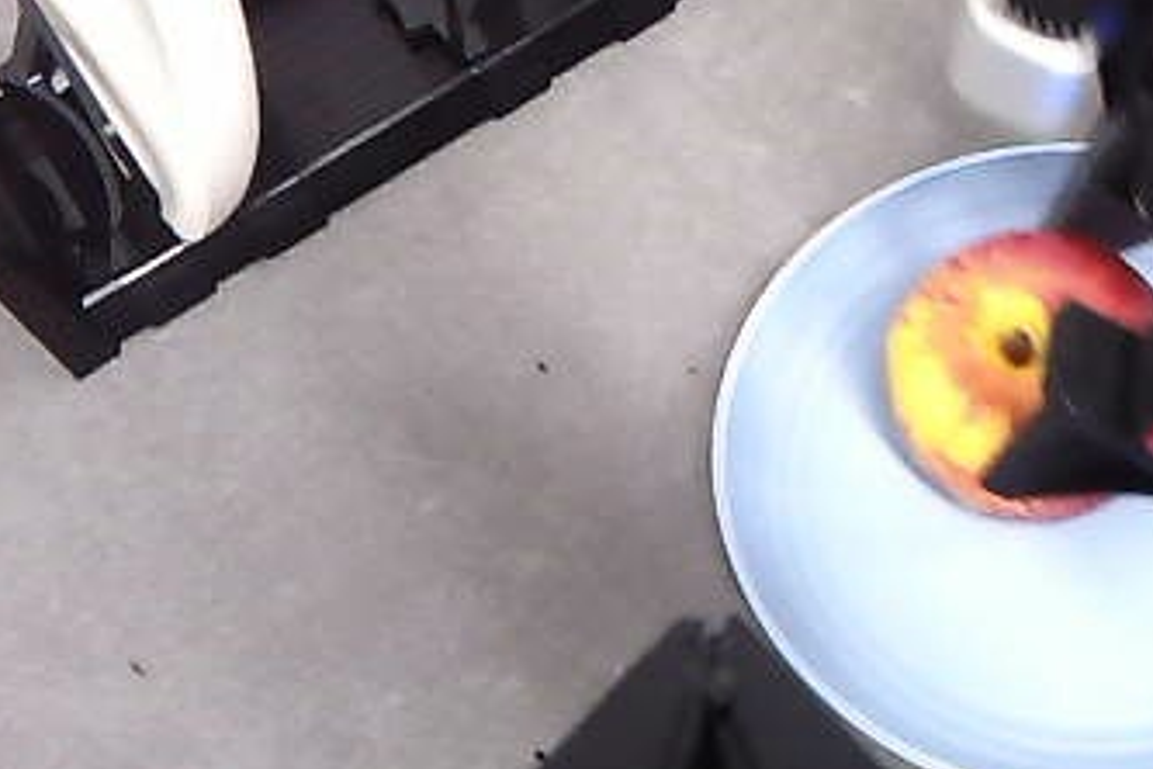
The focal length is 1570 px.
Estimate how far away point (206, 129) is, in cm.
42.6
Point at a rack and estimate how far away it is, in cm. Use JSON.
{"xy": [379, 53], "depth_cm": 55.4}
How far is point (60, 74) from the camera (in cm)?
54.2
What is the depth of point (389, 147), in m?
0.522
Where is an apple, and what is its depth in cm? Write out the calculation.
Location: (971, 334)
Edges: (970, 504), (1053, 232)
Apparent size = sqrt((1053 - 970)**2 + (504 - 232)**2) = 284 px
True size ~ 7.8 cm
Distance = focal length * true size / apparent size = 1570 * 7.8 / 284 = 43.1 cm
